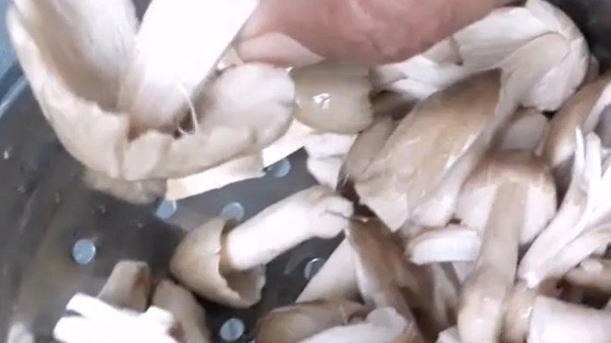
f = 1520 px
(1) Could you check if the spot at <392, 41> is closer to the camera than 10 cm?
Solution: nope
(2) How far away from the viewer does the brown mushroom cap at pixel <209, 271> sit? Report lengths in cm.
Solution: about 43.4 cm
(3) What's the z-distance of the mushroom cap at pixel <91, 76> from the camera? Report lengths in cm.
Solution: about 36.1 cm
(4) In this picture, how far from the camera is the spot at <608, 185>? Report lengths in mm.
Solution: about 427 mm
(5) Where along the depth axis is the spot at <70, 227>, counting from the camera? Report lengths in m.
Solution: about 0.436 m
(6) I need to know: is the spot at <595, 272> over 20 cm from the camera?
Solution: yep
